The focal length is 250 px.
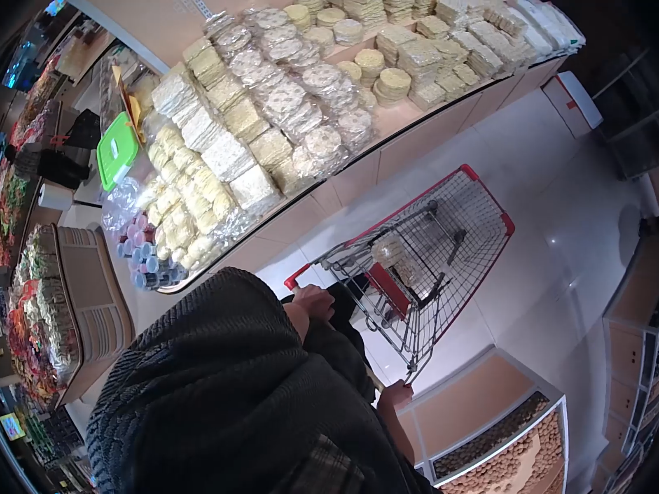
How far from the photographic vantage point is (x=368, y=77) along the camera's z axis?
0.849m

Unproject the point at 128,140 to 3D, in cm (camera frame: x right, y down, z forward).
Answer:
(-74.1, -40.5, 65.0)

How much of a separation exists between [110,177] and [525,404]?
2.087m

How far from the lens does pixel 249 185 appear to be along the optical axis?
2.504 ft

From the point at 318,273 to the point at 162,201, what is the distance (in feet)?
3.370

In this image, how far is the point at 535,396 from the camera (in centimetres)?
75.9

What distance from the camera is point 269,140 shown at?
0.795m

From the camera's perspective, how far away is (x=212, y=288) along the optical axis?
269mm

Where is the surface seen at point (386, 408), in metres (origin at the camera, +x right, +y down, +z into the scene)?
(0.162, 0.443, 0.579)

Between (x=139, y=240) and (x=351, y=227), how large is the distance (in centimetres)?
134.0

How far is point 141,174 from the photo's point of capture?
759 mm

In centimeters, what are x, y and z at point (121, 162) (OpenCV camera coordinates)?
(-76.6, -32.3, 66.0)

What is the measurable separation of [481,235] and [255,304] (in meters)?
1.137

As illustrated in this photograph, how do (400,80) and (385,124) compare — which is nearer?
(400,80)

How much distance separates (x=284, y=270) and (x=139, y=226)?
3.016 feet

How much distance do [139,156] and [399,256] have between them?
115.3 cm

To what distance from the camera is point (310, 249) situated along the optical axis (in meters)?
1.643

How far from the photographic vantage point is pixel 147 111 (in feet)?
2.111

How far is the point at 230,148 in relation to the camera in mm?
672
